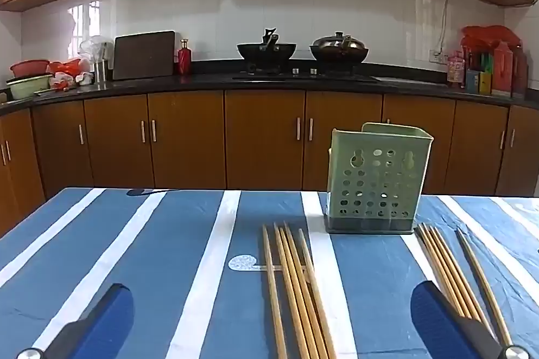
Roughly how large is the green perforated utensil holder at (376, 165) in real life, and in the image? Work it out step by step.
True size ≈ 15.8 cm
Opposite edges: (376, 233), (382, 123)
Size in the image = √((382 − 376)² + (233 − 123)²) = 110 px
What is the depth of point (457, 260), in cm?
38.8
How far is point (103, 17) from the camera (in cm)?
184.4
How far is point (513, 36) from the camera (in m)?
1.653
